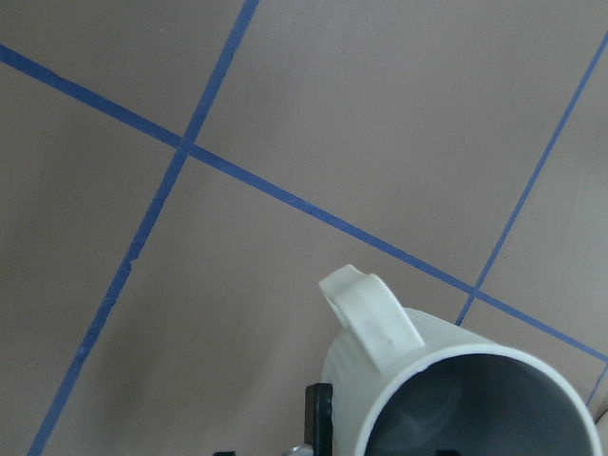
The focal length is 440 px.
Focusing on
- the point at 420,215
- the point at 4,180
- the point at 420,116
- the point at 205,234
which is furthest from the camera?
the point at 420,215

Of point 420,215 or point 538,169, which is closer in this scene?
point 420,215

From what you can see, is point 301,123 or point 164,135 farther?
point 301,123

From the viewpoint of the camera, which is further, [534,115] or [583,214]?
[583,214]

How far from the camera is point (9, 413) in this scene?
1.127ft

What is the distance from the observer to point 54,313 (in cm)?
34.1

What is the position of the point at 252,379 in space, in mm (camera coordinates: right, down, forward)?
(-52, 147, 437)

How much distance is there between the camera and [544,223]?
1.901 feet

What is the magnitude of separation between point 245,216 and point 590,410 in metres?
0.750

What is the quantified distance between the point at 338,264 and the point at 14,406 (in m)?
0.300

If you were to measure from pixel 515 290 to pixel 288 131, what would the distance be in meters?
0.393

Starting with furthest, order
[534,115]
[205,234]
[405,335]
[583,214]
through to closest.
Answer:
[583,214]
[534,115]
[205,234]
[405,335]

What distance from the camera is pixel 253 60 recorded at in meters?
0.359

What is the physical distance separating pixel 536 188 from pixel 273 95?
0.370 metres

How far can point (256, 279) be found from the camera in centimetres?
41.1

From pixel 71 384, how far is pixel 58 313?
64mm

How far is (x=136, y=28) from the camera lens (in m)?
0.317

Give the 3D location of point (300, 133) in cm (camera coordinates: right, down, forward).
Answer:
(-0.3, -8.7, 39.4)

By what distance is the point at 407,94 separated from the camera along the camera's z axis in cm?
43.3

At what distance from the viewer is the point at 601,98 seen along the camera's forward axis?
56.6 cm

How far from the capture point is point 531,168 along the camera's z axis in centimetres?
54.1

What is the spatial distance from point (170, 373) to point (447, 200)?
0.337 meters

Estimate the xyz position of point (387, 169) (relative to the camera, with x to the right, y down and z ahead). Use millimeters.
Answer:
(83, -61, 445)
